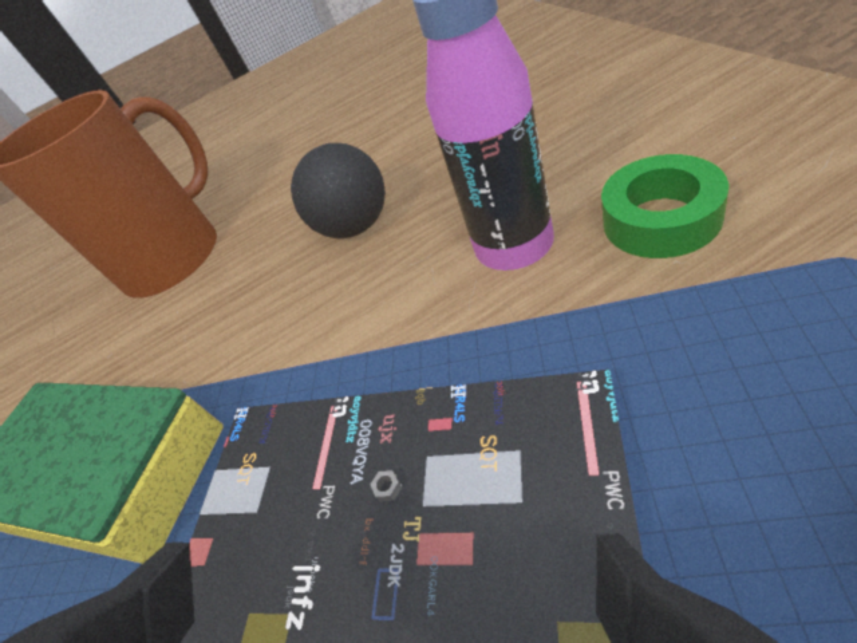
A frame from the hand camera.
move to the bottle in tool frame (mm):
32 to the right / 136 up / 88 forward
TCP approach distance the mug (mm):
186
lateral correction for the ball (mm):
41 to the left
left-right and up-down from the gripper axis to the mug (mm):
179 to the left / 129 up
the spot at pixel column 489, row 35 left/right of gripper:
right
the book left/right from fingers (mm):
15 to the right
